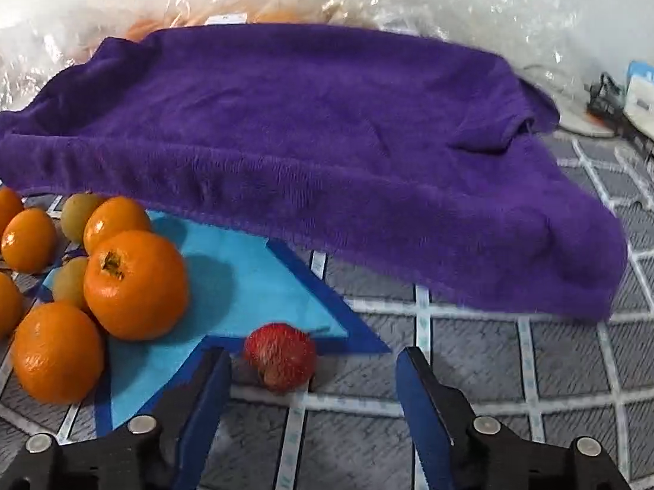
Q1. Compared with the spot now at the image centre, does the big orange at (x=135, y=278) slip out of the picture later or earlier when the camera turns right?
A1. Earlier

Q2. Split the photo with one vertical cut so the big orange at (x=135, y=278) and the strawberry at (x=280, y=351) land in different parts: is the strawberry at (x=280, y=351) in the left or right part?
A2. Right

